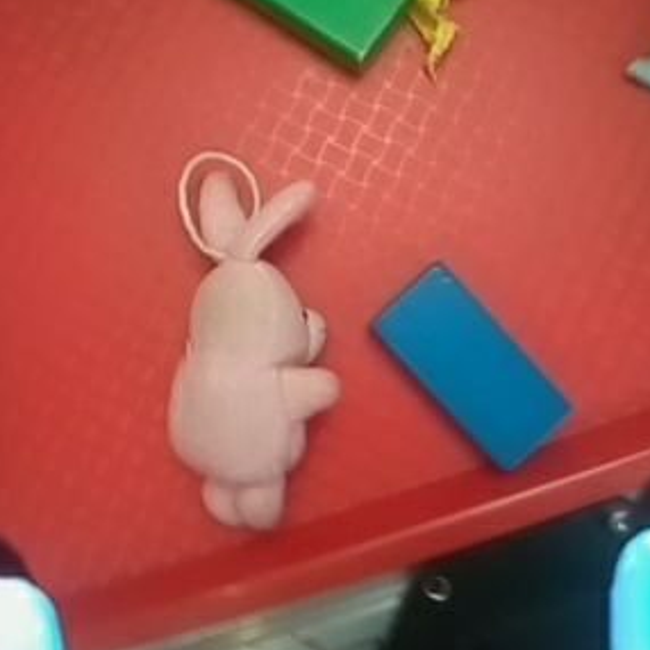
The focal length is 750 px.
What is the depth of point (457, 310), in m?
0.225
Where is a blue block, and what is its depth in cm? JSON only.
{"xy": [439, 332], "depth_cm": 22.4}
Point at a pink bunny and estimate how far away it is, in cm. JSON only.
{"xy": [248, 389], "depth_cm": 20.7}
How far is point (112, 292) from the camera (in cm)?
23.7
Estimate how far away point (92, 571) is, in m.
0.231
